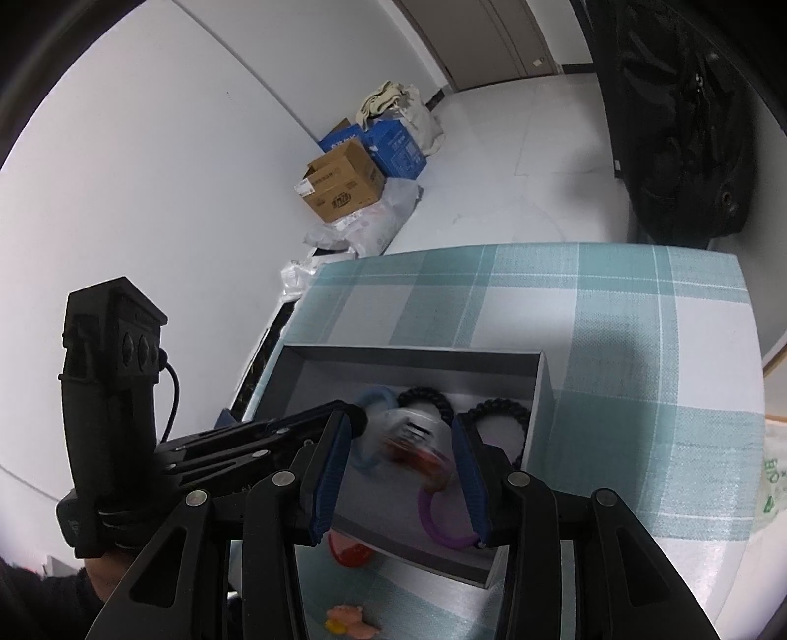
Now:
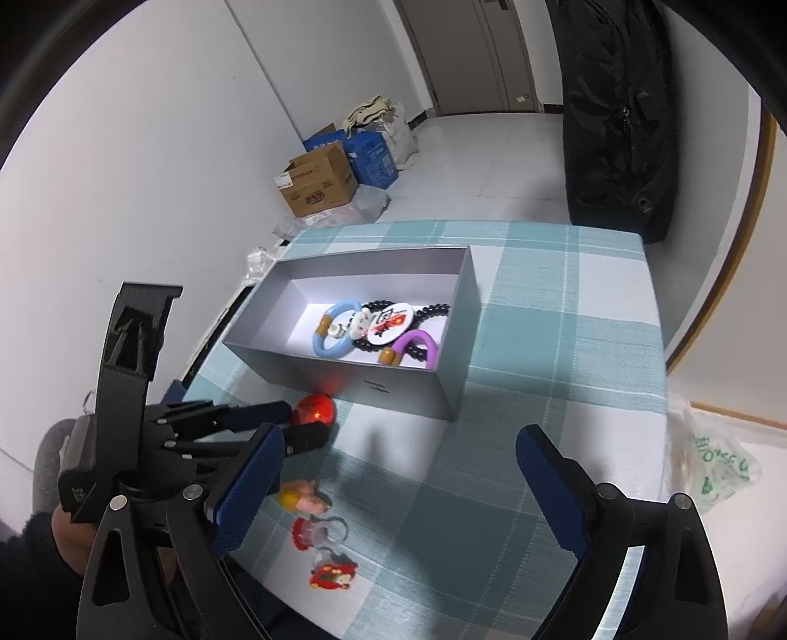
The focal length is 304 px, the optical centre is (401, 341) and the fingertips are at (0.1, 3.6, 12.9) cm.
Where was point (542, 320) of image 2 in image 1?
[633, 418]
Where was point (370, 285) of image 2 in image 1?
[407, 371]
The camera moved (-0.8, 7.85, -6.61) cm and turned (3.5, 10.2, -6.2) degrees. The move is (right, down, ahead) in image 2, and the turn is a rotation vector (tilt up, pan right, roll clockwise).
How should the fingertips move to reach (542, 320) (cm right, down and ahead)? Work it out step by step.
Same point in image 1: (633, 418)
Lens distortion: too large to triangulate
Depth ~ 21.0 cm
Right of the camera ~ 10.5 cm
Down from the camera ~ -1.5 cm
From the fingertips = (right, down, depth) - fingertips = (10.5, -1.5, 21.0) - (0.1, 3.6, 12.9) = (10.4, -5.1, 8.1) cm
If I closed now, would that point be between the fingertips? no
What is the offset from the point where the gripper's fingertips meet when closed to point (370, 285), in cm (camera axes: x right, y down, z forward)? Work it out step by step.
Same point in image 1: (407, 371)
Lens distortion: small
With the camera's turn undone = (407, 371) rotated by (-3.5, -10.2, 6.2) degrees = (348, 388)
Shift in y = 388 - 285 = 103 px
Pixels from centre = 388 - 341 = 47 px
Depth = (focal length * move down - pixels from centre * move ahead) / shift = (304 * 7.85 - 47 * (-6.61)) / 103 = (2386.4 - (-310.67)) / 103 = 2697.07 / 103 = 26.2 cm
Right of the camera = (x - centre x) * depth / focal length = (370 - 401) * 26.2 / 304 = -2.7 cm
Down from the camera = (y - centre y) * depth / focal length = (285 - 341) * 26.2 / 304 = -4.8 cm
From the fingertips = (right, down, depth) - fingertips = (-2.7, -4.8, 26.2) - (0.1, 3.6, 12.9) = (-2.8, -8.4, 13.3) cm
If I closed now, would that point be between the fingertips? no
